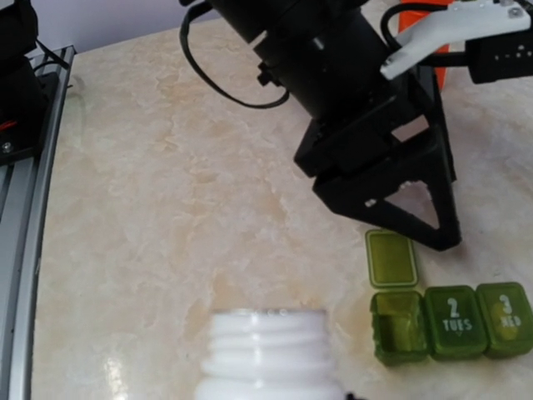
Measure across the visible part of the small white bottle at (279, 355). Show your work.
Physical span ≈ 2.4 cm
Edges: (210, 355), (331, 355)
Span in the image = 331 - 210 = 121 px
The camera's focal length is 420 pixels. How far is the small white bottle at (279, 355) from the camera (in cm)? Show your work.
Distance = focal length × physical span / span in the image = 420 × 2.4 / 121 = 8.3 cm
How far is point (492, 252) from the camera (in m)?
0.26
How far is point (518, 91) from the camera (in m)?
0.41
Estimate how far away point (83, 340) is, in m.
0.25
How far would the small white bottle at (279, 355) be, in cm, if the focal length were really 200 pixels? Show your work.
Distance = focal length × physical span / span in the image = 200 × 2.4 / 121 = 4.0 cm
